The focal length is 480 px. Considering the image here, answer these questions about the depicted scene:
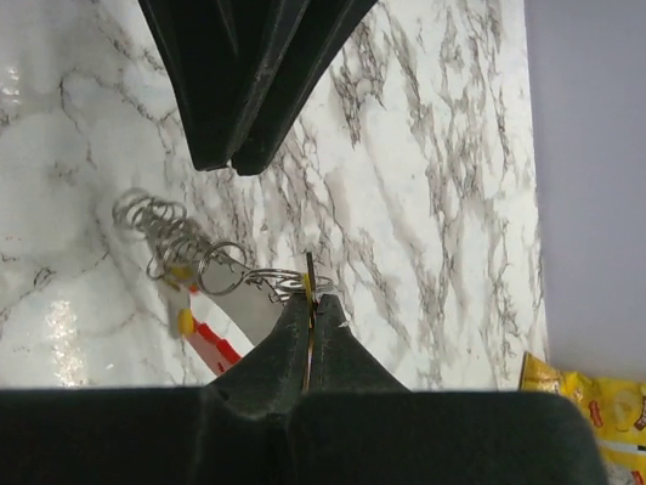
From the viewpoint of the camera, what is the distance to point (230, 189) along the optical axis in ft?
1.152

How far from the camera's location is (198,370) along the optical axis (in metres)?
0.335

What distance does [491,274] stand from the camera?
1.845ft

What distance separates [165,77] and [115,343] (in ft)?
0.581

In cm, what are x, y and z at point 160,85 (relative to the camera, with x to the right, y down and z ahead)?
(-10.8, -10.4, 31.9)

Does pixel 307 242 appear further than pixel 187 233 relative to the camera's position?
Yes

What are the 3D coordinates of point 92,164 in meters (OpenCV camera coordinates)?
(-0.141, -0.048, 0.294)

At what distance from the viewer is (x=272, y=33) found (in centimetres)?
13.5

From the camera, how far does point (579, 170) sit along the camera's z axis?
59.5cm

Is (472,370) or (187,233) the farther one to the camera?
(472,370)

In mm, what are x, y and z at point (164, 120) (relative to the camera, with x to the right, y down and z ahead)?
(-106, -81, 321)

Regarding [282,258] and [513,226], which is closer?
[282,258]

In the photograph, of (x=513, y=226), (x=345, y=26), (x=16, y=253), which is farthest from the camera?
(x=513, y=226)

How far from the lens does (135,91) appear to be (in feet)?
1.015

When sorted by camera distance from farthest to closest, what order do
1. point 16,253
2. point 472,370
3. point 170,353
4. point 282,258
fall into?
point 472,370, point 282,258, point 170,353, point 16,253

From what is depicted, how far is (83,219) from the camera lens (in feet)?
0.953

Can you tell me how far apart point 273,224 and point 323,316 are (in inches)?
10.10

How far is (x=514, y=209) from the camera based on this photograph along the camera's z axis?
596 mm

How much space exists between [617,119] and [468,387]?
362mm

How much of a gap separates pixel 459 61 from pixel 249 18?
44.6cm

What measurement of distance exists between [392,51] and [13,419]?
0.477 metres

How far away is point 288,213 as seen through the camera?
15.08 inches

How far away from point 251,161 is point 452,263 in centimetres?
38.8
